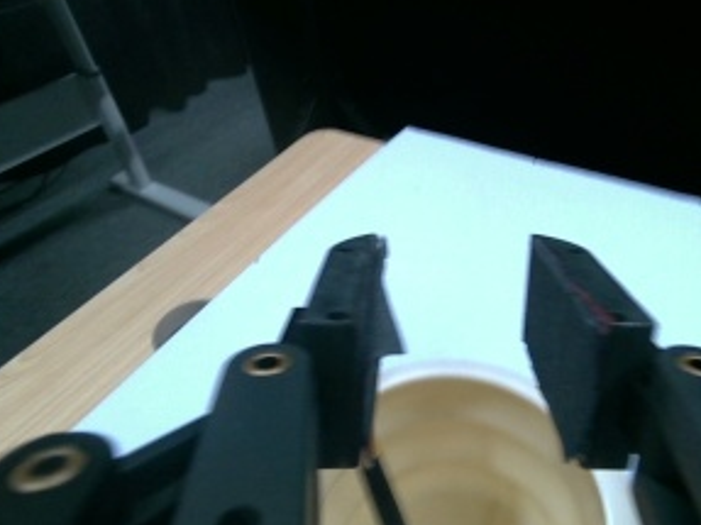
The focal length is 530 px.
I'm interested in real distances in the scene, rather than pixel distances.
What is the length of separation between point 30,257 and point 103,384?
4.576 feet

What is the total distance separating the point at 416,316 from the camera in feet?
1.015

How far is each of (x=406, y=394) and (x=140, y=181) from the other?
1.618 metres

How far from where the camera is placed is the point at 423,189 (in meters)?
0.401

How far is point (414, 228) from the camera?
0.368 metres

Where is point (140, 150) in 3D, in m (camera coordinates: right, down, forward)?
(-0.725, -0.393, 1.918)

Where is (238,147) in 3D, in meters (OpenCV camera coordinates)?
(-0.379, -0.394, 1.857)

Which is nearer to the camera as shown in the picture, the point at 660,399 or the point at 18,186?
the point at 660,399

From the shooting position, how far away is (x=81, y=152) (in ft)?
6.305

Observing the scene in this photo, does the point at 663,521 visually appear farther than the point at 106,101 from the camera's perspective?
No

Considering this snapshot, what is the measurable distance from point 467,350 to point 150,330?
8.15 inches

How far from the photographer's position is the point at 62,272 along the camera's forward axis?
1.464m

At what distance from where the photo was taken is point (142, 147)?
1925 millimetres

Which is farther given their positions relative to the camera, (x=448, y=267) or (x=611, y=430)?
(x=448, y=267)

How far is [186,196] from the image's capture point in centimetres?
160.4

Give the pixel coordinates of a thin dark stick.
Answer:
(382,504)

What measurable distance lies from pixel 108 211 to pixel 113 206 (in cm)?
2.6

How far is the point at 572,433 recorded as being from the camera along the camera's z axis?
0.261 ft
